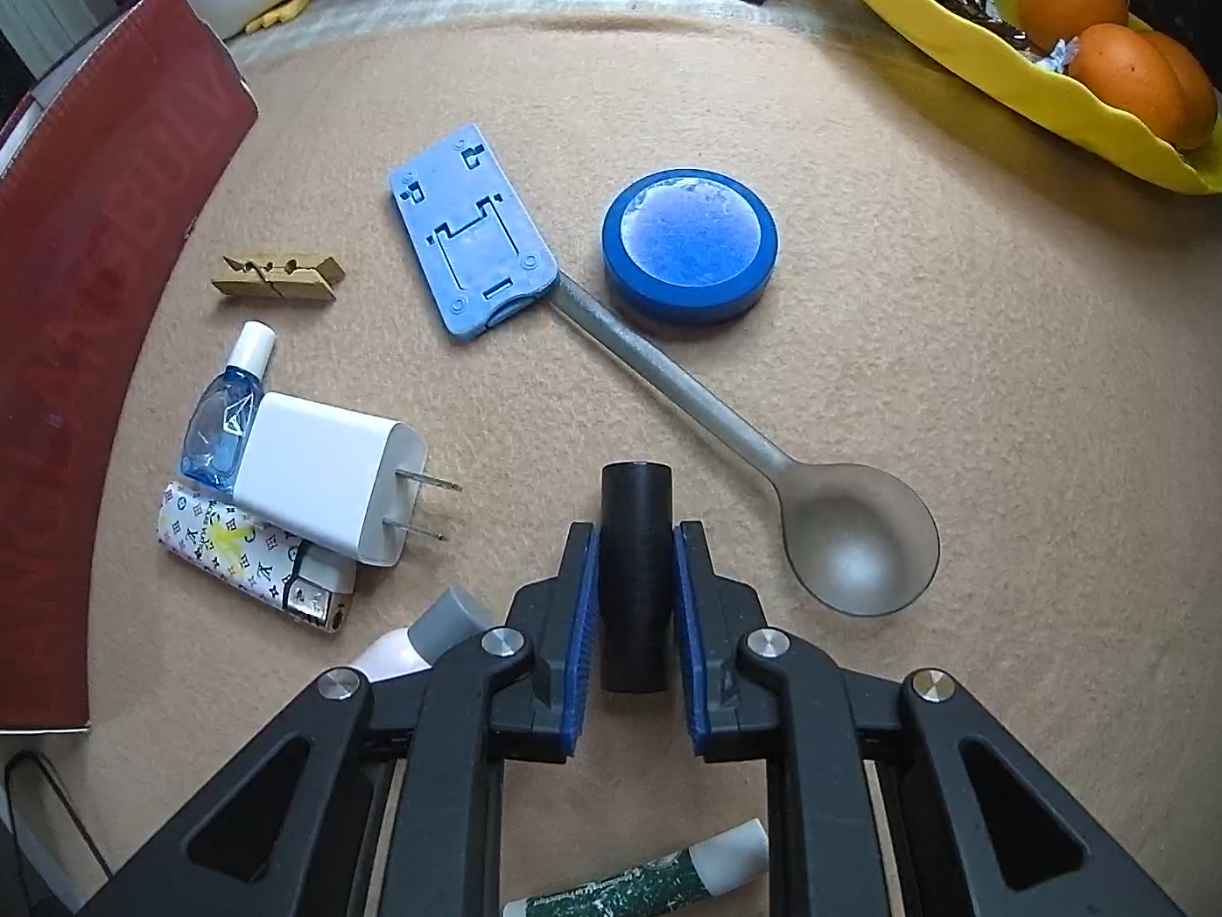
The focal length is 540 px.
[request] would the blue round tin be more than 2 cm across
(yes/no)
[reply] yes
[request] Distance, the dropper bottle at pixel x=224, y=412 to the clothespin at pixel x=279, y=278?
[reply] 4.9 cm
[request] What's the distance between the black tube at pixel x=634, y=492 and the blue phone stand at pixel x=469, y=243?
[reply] 9.1 cm
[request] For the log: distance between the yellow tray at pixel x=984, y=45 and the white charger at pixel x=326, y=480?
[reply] 25.0 cm
